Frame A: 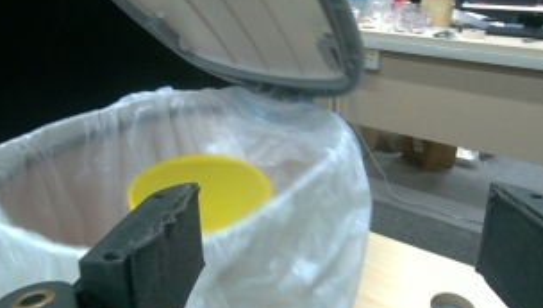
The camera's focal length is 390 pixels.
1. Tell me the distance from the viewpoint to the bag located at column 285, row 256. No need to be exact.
~18 cm.
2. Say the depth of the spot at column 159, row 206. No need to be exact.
~8 cm.
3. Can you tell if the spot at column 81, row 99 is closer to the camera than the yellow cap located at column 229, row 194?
No.
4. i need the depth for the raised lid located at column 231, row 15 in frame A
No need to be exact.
~26 cm.
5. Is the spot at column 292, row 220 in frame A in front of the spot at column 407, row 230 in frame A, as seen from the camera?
Yes.
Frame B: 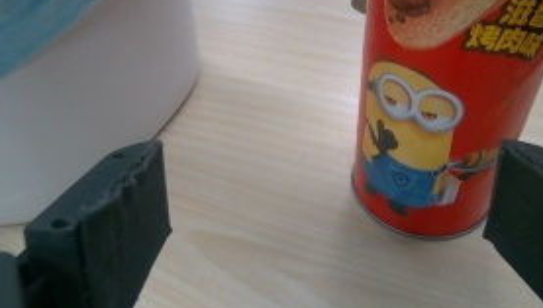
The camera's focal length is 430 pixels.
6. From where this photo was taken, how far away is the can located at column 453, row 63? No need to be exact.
~13 cm.
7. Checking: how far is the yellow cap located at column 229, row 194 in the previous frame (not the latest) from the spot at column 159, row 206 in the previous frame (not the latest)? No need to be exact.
~15 cm.
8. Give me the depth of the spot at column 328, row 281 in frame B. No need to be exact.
~18 cm.
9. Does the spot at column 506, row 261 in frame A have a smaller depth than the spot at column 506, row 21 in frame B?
Yes.
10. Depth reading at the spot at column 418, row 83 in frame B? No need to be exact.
~14 cm.
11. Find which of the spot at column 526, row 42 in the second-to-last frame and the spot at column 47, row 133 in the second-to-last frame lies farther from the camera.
The spot at column 526, row 42 in the second-to-last frame.
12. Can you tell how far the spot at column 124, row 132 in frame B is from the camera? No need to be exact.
~22 cm.
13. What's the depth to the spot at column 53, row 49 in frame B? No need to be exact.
~17 cm.
